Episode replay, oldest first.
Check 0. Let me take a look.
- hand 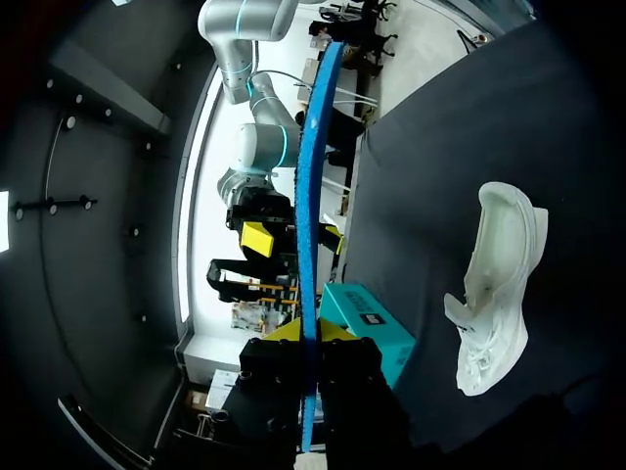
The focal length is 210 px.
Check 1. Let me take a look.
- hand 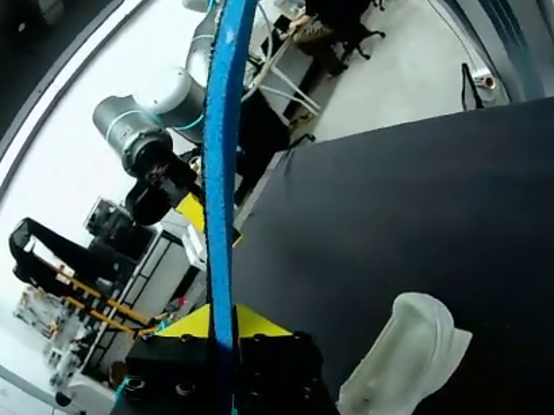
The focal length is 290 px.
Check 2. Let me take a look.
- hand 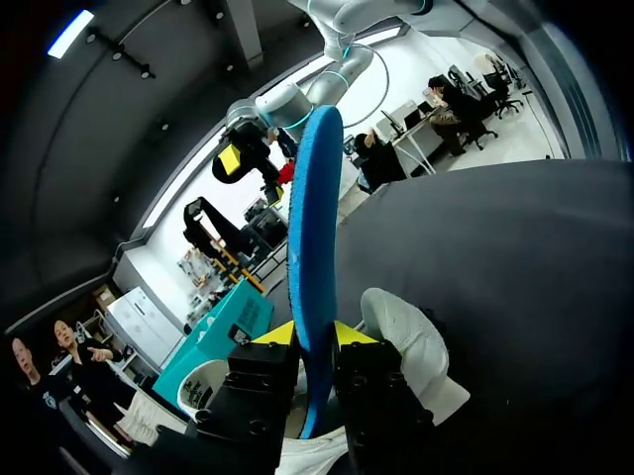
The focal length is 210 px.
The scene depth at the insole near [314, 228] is 9cm.
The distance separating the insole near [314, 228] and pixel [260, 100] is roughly 48cm.
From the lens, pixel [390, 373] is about 7cm away.
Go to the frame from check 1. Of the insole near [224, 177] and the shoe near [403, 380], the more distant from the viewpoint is the shoe.
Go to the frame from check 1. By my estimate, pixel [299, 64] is 373cm from the camera.
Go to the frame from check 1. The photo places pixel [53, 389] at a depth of 195cm.
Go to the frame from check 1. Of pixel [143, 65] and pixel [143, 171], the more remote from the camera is pixel [143, 65].
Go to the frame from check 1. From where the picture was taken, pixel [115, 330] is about 255cm away.
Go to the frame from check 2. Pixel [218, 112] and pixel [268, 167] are 298cm apart.
